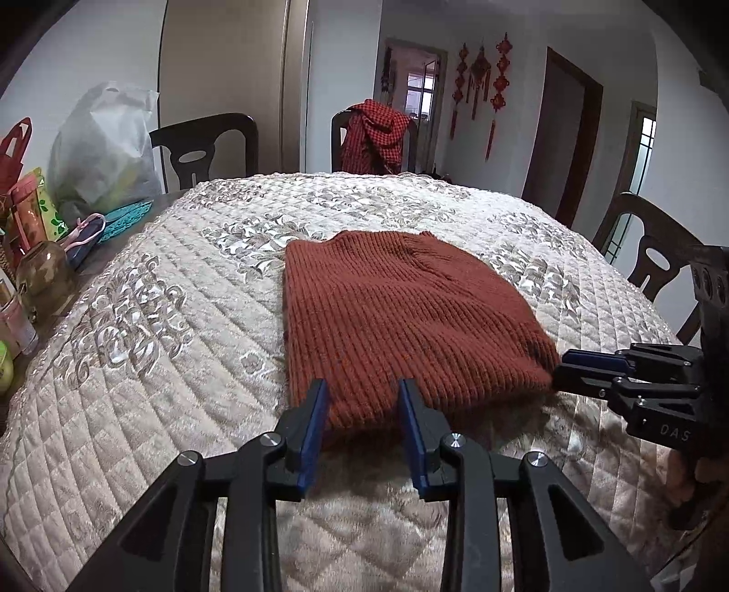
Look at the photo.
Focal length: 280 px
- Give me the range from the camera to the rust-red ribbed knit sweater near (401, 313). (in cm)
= 16.8
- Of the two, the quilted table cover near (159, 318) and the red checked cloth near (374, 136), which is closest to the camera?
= quilted table cover
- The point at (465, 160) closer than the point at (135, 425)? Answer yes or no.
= No.
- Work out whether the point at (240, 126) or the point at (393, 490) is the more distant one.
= point at (240, 126)
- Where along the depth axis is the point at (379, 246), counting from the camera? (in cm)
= 26.0
